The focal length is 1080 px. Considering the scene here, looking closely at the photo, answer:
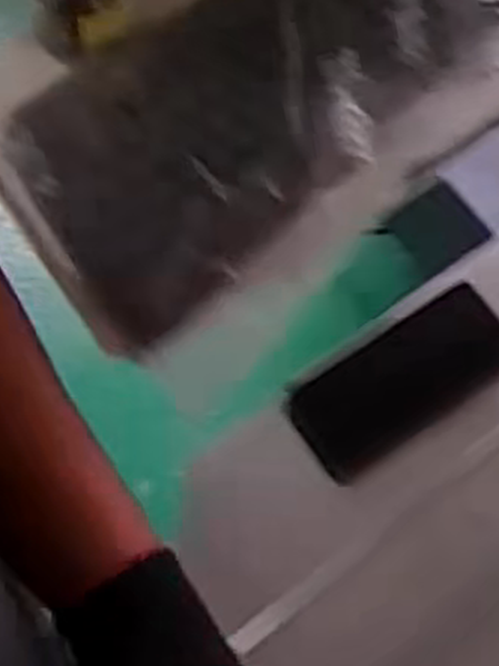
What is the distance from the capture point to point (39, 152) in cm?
59.1

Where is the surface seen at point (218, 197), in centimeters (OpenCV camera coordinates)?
(-1.7, -7.4, 59.0)

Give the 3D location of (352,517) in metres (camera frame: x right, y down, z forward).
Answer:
(0.066, 0.118, 0.705)

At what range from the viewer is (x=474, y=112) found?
1.976 ft

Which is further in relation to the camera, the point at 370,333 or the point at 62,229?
the point at 370,333

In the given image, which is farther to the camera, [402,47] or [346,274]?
[346,274]

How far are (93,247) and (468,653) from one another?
34.0cm

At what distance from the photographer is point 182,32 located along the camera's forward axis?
61.0 cm

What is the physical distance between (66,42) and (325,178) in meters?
0.166

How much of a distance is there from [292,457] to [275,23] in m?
0.277

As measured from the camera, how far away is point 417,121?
1.984 ft

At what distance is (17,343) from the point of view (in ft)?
1.709

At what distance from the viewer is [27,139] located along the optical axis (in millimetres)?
592

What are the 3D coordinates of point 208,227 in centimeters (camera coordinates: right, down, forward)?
(-2.3, -5.8, 59.2)

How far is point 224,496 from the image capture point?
70.0 centimetres

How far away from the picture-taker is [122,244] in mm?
594

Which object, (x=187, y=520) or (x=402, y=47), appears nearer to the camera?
(x=402, y=47)

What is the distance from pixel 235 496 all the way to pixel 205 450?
35mm

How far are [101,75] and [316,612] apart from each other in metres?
0.350

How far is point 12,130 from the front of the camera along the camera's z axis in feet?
1.936

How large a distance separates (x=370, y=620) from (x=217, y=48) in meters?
0.360
